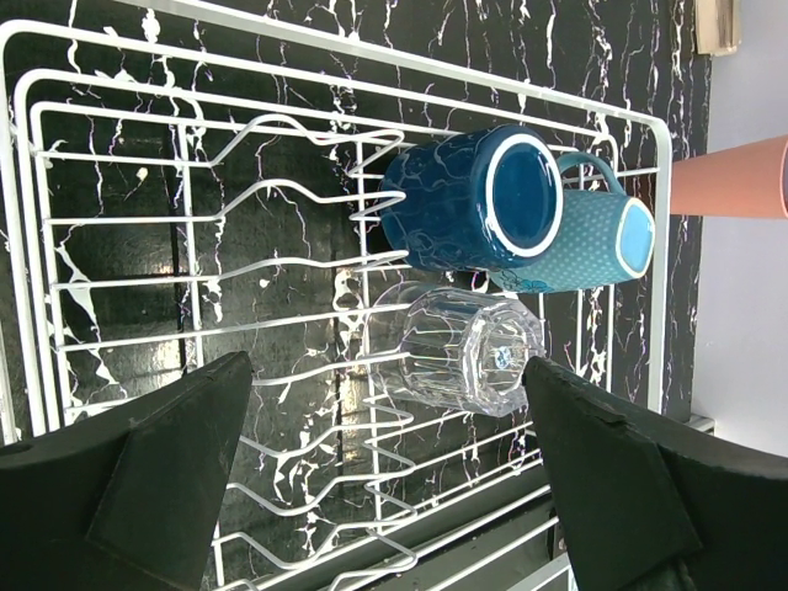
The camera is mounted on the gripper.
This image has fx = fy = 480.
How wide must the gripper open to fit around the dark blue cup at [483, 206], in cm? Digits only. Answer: 7.9
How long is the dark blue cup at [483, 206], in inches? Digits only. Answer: 4.5
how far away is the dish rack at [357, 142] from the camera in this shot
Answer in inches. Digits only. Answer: 13.0
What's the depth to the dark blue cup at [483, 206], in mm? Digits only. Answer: 256
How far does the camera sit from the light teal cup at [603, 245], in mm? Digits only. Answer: 309
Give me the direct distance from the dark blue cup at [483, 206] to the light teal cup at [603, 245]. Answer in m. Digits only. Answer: 0.104
